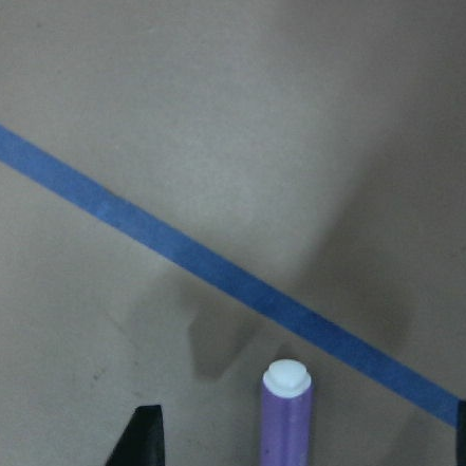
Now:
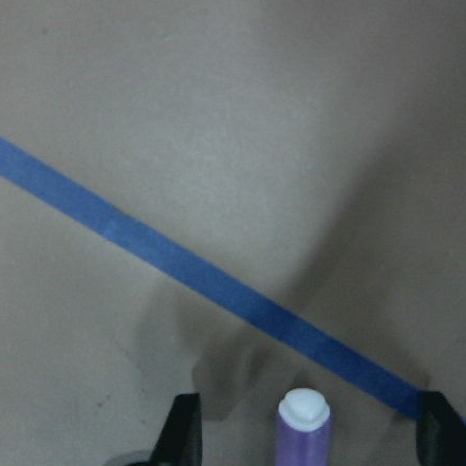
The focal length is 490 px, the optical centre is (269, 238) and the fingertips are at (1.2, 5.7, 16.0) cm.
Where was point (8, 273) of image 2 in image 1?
[9, 253]
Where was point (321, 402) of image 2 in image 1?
[303, 371]
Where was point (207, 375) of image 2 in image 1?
[198, 348]
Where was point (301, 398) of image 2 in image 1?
[284, 368]
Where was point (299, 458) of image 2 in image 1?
[283, 423]
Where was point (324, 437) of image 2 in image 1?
[306, 404]
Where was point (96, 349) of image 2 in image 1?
[91, 324]
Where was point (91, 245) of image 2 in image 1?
[85, 225]
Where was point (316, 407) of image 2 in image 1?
[298, 376]
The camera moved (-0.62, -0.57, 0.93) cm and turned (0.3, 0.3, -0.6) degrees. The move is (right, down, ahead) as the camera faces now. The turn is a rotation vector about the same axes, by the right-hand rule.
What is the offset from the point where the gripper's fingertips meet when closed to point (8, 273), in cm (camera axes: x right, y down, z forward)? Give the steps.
In image 1: (9, 253)
Lens distortion: small
With the camera's turn undone = (9, 253) rotated by (-0.3, -0.3, 0.6) degrees = (6, 253)
Parallax in y = 253 - 273 = -20 px
Pixels from centre = 253 - 238 = 15 px
Depth = (focal length × move down - pixels from centre × move ahead) / parallax = (490 × (-0.57) - 15 × 0.93) / (-20) = (-279.3 - 13.95) / (-20) = -293.25 / (-20) = 14.7 cm
Right of the camera = (x - centre x) × depth / focal length = (8 - 269) × 14.7 / 490 = -7.8 cm
Down from the camera = (y - centre y) × depth / focal length = (273 - 238) × 14.7 / 490 = 1.1 cm
Offset = (right, down, depth) - fingertips = (-7.8, 1.1, 14.7) - (1.2, 5.7, 16.0) = (-9.0, -4.6, -1.3) cm
Between the fingers? no
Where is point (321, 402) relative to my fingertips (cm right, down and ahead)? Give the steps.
In image 1: (303, 371)
Lens distortion: small
With the camera's turn undone = (303, 371) rotated by (-0.3, -0.3, 0.6) degrees = (299, 374)
Parallax in y = 374 - 402 = -28 px
Pixels from centre = 374 - 238 = 136 px
Depth = (focal length × move down - pixels from centre × move ahead) / parallax = (490 × (-0.57) - 136 × 0.93) / (-28) = (-279.3 - 126.48) / (-28) = -405.78 / (-28) = 14.5 cm
Right of the camera = (x - centre x) × depth / focal length = (321 - 269) × 14.5 / 490 = 1.5 cm
Down from the camera = (y - centre y) × depth / focal length = (402 - 238) × 14.5 / 490 = 4.9 cm
Offset = (right, down, depth) - fingertips = (1.5, 4.9, 14.5) - (1.2, 5.7, 16.0) = (0.3, -0.8, -1.5) cm
Between the fingers? maybe
